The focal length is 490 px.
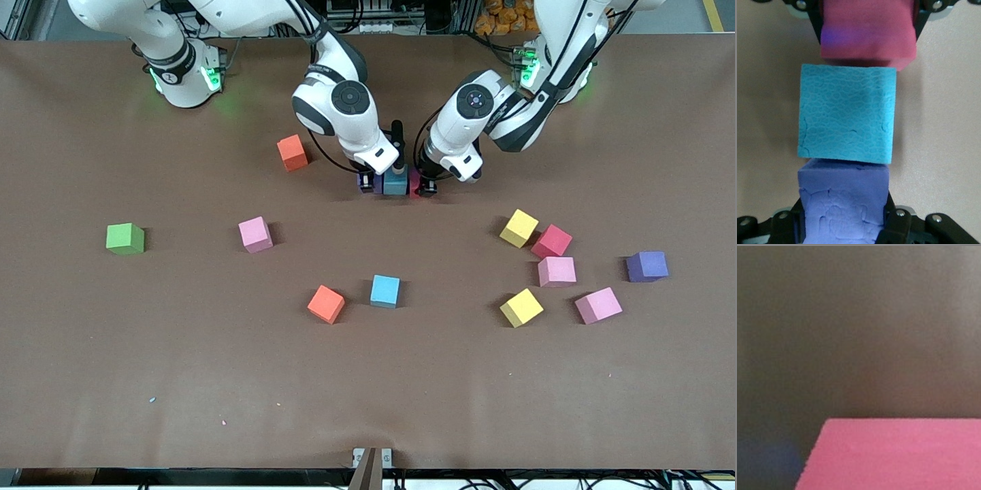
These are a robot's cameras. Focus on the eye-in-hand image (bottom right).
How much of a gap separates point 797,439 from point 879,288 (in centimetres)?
6.3

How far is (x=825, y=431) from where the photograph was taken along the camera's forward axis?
0.529 ft

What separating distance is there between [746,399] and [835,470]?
2.23 inches

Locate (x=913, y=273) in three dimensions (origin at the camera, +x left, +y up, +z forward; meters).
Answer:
(-0.017, 0.030, 0.155)

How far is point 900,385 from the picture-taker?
167 millimetres

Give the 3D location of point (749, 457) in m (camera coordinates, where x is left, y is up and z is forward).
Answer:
(0.040, -0.033, 0.188)

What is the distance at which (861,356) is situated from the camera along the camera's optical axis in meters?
0.167

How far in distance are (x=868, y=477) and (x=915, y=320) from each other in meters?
0.055

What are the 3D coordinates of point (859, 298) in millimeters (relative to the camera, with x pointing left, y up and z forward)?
(0, 22, 161)

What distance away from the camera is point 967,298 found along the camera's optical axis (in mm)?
153

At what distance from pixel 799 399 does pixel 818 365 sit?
1.5 centimetres

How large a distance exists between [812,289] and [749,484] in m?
0.079

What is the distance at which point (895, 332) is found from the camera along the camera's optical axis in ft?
0.531

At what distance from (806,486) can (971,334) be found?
0.070 m

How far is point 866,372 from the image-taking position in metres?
0.168

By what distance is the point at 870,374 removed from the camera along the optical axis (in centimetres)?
16.8

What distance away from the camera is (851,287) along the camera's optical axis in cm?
16.1

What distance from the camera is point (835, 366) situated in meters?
0.170
